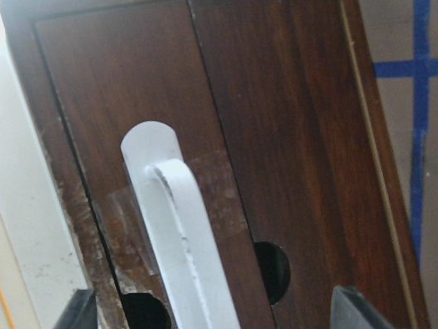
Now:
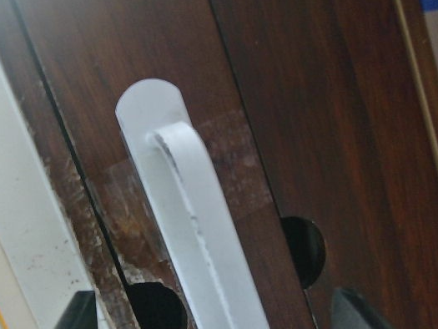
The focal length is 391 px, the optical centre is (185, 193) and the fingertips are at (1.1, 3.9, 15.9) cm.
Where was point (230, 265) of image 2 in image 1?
[212, 279]
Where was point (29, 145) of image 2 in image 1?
[46, 171]
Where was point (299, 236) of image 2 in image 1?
[268, 260]
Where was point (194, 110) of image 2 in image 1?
[186, 148]
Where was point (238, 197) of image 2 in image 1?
[219, 223]
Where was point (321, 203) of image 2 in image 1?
[288, 231]
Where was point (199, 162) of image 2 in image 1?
[191, 192]
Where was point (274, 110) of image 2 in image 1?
[252, 152]
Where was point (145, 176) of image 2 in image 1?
[143, 202]
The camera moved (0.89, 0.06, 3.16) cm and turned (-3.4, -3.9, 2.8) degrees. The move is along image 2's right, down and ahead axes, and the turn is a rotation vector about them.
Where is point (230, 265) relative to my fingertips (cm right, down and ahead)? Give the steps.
In image 1: (212, 279)
Lens distortion: small
Corrected for the turn = (212, 279) rotated by (3.4, 3.9, -2.8) degrees = (242, 253)
Disparity in x = 242 - 230 = 12 px
Pixels from centre = 242 - 185 = 57 px
Depth = (focal length * move right - pixels from centre * move ahead) / disparity = (391 * 0.89 - 57 * 3.16) / 12 = (347.99 - 180.12) / 12 = 167.87 / 12 = 14.0 cm
Right of the camera = (x - centre x) * depth / focal length = (230 - 185) * 14.0 / 391 = 1.6 cm
Down from the camera = (y - centre y) * depth / focal length = (265 - 193) * 14.0 / 391 = 2.6 cm
Offset = (right, down, depth) - fingertips = (1.6, 2.6, 14.0) - (1.1, 3.9, 15.9) = (0.5, -1.3, -1.9) cm
If I closed now, would that point be between the fingertips? maybe
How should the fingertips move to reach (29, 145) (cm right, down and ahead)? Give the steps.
In image 1: (46, 171)
Lens distortion: small
Corrected for the turn = (46, 171) rotated by (3.4, 3.9, -2.8) degrees = (73, 154)
Disparity in x = 73 - 29 = 44 px
Pixels from centre = 73 - 185 = -112 px
Depth = (focal length * move right - pixels from centre * move ahead) / disparity = (391 * 0.89 - (-112) * 3.16) / 44 = (347.99 - (-353.92)) / 44 = 701.91 / 44 = 16.0 cm
Right of the camera = (x - centre x) * depth / focal length = (29 - 185) * 16.0 / 391 = -6.4 cm
Down from the camera = (y - centre y) * depth / focal length = (145 - 193) * 16.0 / 391 = -2.0 cm
Offset = (right, down, depth) - fingertips = (-6.4, -2.0, 16.0) - (1.1, 3.9, 15.9) = (-7.5, -5.9, 0.1) cm
If I closed now, would that point be between the fingertips? no
